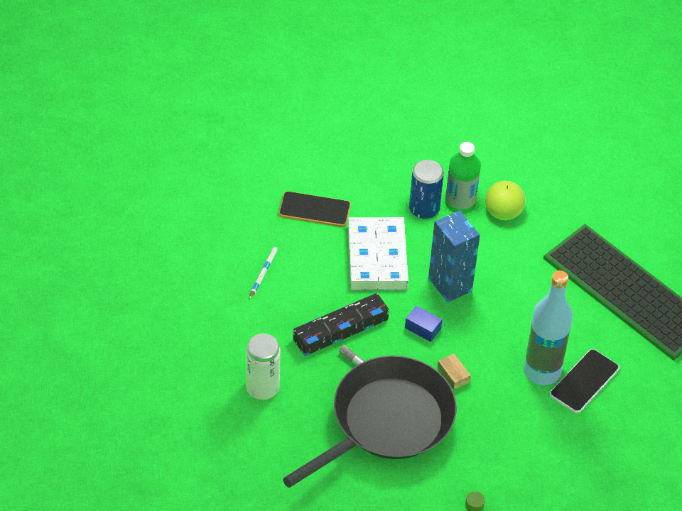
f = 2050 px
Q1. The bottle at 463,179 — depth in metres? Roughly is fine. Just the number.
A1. 4.3

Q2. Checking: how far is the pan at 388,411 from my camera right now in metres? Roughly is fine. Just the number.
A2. 4.0

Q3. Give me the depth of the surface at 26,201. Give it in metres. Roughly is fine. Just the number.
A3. 4.3

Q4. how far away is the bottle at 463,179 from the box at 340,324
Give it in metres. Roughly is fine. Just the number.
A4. 0.4

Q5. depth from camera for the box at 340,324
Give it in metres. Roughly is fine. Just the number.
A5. 4.1

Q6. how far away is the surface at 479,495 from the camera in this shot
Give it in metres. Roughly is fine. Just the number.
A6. 3.9

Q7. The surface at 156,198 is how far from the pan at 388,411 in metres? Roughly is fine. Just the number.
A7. 0.7

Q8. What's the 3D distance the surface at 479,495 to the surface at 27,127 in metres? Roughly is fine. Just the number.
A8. 1.3

